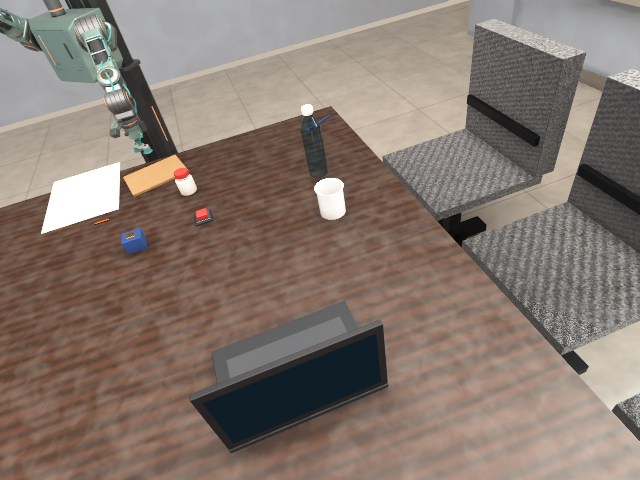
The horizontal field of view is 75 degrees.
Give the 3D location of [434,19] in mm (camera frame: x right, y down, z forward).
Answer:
(1263, -2433, 4591)

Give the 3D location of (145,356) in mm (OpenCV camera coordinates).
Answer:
(-424, 283, 1010)

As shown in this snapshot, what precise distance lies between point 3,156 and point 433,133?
3704 mm

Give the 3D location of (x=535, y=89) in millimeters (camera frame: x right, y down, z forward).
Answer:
(780, -545, 1506)

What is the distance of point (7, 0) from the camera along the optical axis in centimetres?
365.1

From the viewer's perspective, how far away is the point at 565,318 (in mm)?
1202

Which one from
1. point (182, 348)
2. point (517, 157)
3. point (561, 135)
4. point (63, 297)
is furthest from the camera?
point (517, 157)

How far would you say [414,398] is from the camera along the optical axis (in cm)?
83.7

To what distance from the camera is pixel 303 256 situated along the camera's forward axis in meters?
1.176

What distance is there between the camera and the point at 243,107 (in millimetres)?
3694

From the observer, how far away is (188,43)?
4.331 meters

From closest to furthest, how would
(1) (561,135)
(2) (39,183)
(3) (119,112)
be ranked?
1. (3) (119,112)
2. (1) (561,135)
3. (2) (39,183)

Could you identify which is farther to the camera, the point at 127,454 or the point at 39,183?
the point at 39,183

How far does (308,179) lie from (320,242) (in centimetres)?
32.5

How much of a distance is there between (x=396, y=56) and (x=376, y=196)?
125.44 inches

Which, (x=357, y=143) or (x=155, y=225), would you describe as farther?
(x=357, y=143)

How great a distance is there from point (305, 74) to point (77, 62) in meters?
2.477

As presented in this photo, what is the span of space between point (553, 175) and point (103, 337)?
7.881ft

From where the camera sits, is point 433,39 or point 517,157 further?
point 433,39

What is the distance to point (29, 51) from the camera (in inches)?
154.58

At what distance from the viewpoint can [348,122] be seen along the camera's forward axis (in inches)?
126.43

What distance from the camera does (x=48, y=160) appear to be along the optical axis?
351.8 cm

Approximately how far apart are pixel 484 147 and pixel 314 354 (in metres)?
1.520
